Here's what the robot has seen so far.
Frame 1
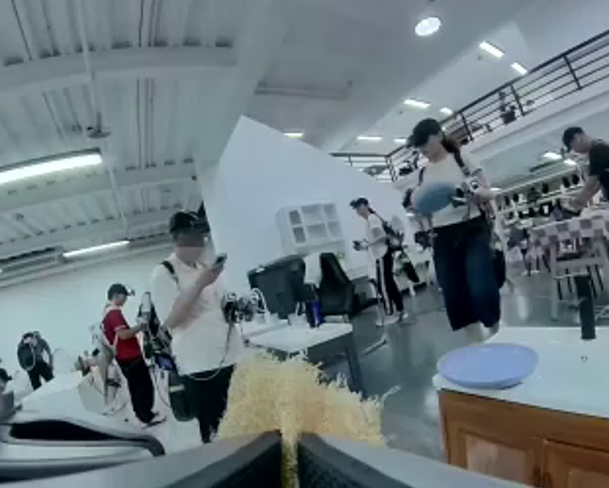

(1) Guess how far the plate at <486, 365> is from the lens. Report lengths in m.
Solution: 0.63
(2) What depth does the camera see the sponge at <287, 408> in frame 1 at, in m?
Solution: 0.11
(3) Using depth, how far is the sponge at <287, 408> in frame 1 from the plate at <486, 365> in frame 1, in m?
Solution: 0.73
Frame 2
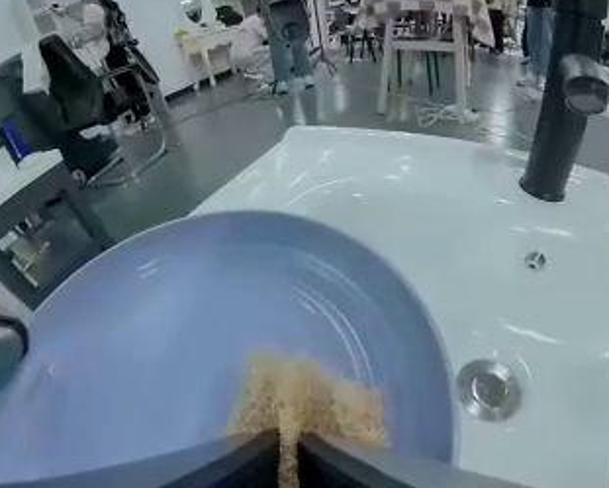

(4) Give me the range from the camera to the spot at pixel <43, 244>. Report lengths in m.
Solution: 1.01
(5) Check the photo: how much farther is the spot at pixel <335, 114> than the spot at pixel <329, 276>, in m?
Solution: 1.81
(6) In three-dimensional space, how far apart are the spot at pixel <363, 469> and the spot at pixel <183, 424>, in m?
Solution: 0.10
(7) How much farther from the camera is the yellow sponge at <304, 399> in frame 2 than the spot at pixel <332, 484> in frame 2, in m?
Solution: 0.04
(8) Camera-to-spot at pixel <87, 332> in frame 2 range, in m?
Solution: 0.16
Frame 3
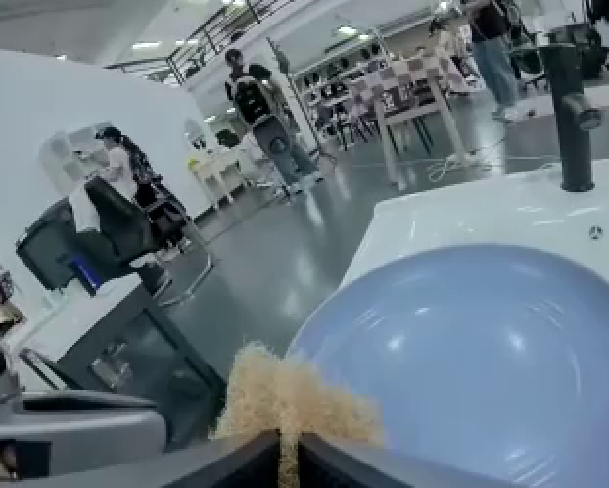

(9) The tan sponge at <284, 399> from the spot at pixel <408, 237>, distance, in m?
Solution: 0.33
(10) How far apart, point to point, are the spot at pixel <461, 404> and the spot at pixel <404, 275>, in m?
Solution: 0.14
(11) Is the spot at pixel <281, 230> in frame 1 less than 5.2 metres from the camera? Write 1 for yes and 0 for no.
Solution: 1
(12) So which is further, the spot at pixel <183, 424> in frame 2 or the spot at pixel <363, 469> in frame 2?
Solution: spot at pixel <183, 424> in frame 2
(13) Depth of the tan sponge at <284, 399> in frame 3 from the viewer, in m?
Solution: 0.11
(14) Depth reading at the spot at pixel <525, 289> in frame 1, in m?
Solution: 3.03
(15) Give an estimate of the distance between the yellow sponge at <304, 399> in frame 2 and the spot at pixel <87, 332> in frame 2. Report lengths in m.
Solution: 0.15
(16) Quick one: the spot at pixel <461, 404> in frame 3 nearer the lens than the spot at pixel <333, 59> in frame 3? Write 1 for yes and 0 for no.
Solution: 1
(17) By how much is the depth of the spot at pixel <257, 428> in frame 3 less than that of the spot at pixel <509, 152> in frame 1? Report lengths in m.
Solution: 5.20
